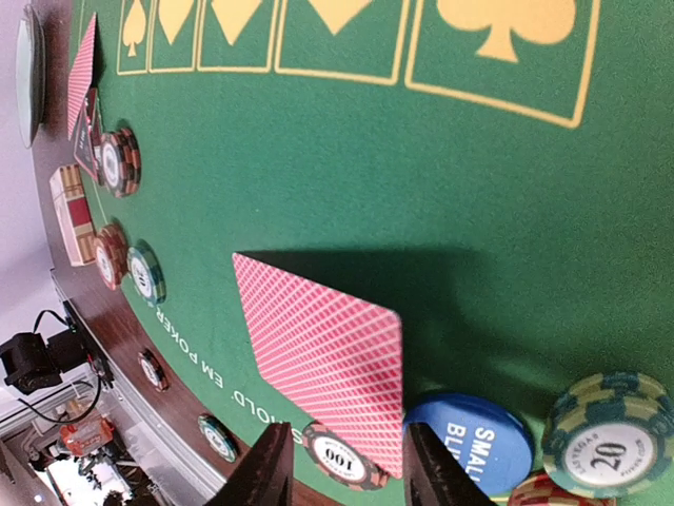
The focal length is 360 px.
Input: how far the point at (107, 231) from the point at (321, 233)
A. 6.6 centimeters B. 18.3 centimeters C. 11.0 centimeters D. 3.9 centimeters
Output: B. 18.3 centimeters
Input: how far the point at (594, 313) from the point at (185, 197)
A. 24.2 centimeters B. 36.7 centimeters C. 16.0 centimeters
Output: C. 16.0 centimeters
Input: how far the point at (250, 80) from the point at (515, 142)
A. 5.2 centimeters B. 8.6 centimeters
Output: B. 8.6 centimeters
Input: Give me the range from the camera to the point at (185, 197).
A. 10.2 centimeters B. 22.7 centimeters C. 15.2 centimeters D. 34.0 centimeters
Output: C. 15.2 centimeters
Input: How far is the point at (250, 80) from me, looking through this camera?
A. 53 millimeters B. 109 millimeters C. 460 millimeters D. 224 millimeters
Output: B. 109 millimeters
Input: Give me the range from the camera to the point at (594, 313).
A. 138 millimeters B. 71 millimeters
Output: B. 71 millimeters
